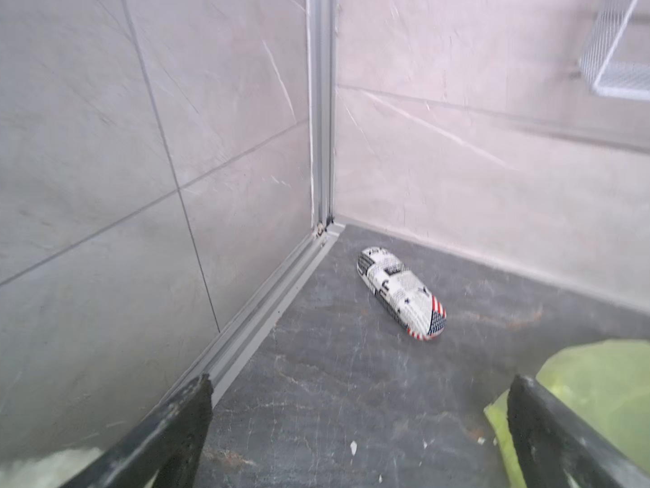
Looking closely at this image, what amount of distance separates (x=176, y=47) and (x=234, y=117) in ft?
0.32

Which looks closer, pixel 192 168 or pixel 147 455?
pixel 147 455

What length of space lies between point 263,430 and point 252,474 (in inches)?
1.36

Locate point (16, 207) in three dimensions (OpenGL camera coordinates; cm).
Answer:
(-20.6, 2.4, -23.1)

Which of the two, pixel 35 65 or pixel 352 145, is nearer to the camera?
pixel 35 65

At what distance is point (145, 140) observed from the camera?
29.3 centimetres

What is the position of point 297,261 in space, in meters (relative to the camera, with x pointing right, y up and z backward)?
(-0.043, -0.026, -0.539)

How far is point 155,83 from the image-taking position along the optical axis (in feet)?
0.94

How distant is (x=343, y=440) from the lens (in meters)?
0.31

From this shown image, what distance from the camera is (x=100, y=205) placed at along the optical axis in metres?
0.28

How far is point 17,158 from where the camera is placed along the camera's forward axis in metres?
0.22

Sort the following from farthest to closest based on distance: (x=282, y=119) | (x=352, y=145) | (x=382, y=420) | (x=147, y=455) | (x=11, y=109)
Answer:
(x=352, y=145) → (x=282, y=119) → (x=382, y=420) → (x=11, y=109) → (x=147, y=455)

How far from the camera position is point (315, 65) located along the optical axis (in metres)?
0.47

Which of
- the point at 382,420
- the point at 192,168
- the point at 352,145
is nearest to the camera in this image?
the point at 382,420

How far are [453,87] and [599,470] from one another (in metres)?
0.46

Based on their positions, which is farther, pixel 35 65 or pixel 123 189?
pixel 123 189

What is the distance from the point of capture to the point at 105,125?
0.26 m

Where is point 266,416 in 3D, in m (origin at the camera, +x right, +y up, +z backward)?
(-0.057, -0.165, -0.330)

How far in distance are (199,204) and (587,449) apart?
378 mm

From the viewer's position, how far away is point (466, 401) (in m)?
0.33

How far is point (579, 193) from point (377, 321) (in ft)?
1.13

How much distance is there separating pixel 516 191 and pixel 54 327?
559 mm

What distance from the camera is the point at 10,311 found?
245 millimetres
